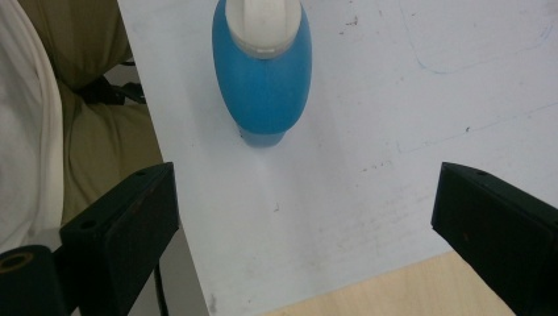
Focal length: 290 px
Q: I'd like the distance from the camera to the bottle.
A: around 0.142 metres
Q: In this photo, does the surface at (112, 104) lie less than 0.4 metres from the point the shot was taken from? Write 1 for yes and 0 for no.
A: 0
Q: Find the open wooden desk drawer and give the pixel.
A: not in this picture
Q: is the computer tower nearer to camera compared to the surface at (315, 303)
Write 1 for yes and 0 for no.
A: no computer tower in view
